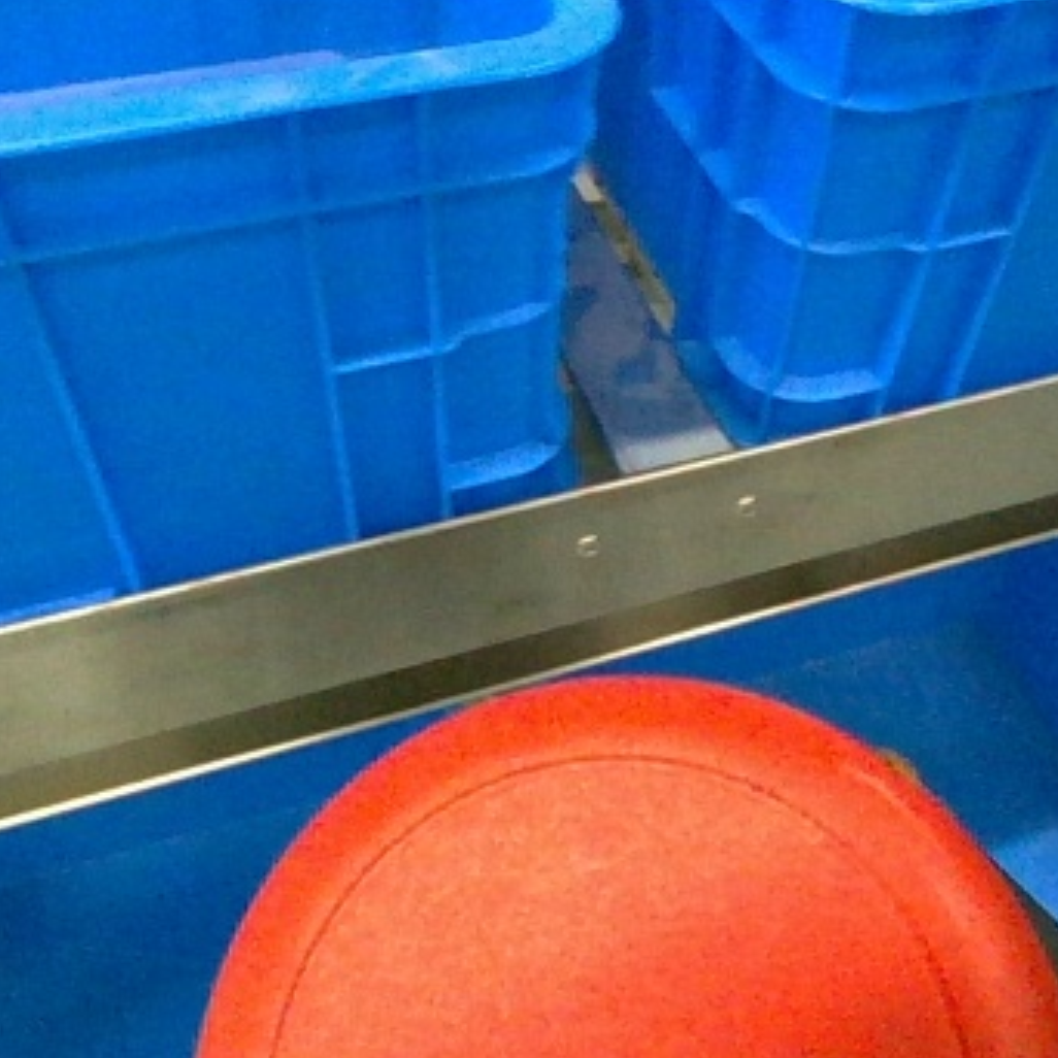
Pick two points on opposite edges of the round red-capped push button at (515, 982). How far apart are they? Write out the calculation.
True size ≈ 4.4 cm
Opposite edges: (218, 982), (1056, 982)
Size in pixels = 1056 - 218 = 838 px
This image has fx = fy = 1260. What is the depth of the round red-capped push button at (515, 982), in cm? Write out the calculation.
Distance from the camera = focal length · true size / size in pixels = 1260 · 4.4 / 838 = 6.6 cm
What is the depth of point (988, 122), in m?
0.34
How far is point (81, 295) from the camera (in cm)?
28.1
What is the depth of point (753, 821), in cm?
6.6
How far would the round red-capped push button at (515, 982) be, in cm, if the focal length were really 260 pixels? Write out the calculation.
Distance from the camera = focal length · true size / size in pixels = 260 · 4.4 / 838 = 1.4 cm
